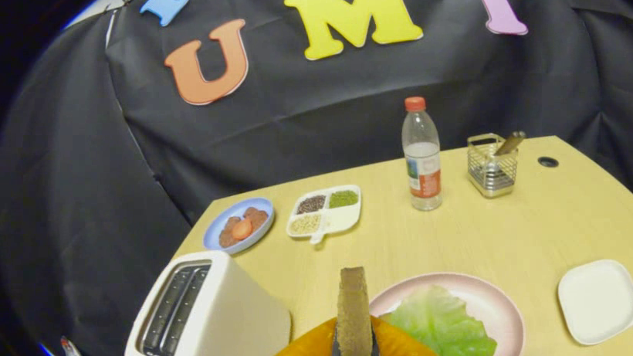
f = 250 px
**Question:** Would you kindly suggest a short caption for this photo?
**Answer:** Robot preparing food at a table

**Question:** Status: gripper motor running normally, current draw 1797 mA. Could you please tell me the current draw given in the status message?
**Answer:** 1797 mA

**Question:** The bread slice at x=354, y=327 vs the pink plate at x=506, y=315: is the first one farther from the camera? Reply YES or NO.
**Answer:** NO

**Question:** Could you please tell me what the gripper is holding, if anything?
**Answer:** The gripper appears to be holding a slice of bread upright.

**Question:** please estimate depth for the toaster at x=202, y=323
Use cm.
**Answer:** Approx. 16.4 cm

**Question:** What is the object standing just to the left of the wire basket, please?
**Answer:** A plastic bottle with a red cap

